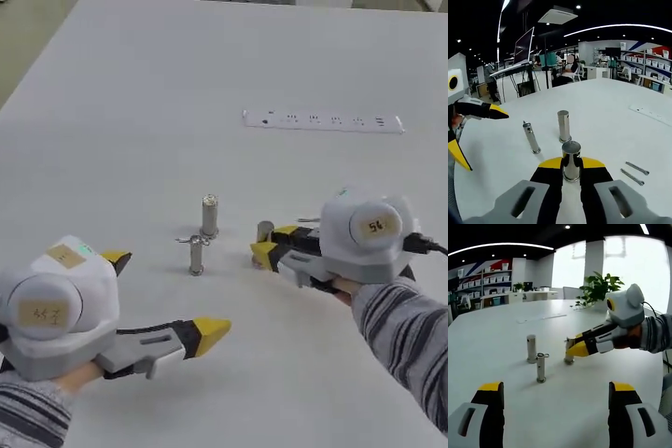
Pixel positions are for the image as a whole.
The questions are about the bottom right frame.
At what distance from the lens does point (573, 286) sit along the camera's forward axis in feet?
10.781

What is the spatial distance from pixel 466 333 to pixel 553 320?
42.7cm

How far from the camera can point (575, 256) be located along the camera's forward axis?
9.301 ft

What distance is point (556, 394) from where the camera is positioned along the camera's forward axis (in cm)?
16.2

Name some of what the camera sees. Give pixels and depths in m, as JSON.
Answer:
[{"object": "bare pin", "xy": [531, 348], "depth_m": 0.214}, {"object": "cottered pin", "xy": [541, 368], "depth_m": 0.168}]

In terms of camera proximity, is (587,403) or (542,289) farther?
(542,289)

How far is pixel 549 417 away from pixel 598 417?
0.255 ft

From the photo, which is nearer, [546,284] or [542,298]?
[542,298]

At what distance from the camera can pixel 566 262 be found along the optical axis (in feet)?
10.588

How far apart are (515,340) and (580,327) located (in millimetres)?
280

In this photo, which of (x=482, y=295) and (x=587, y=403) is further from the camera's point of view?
(x=482, y=295)

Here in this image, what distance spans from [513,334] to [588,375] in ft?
0.920

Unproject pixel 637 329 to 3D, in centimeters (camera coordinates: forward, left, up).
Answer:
(16.1, -15.0, 1.4)

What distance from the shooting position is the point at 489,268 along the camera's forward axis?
3.278m

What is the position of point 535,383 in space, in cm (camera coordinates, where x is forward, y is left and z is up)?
(17.9, 4.6, -9.0)

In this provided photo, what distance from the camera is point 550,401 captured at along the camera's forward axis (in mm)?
147

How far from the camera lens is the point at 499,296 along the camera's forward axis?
3.786 meters

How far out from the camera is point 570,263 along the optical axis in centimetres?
311.4
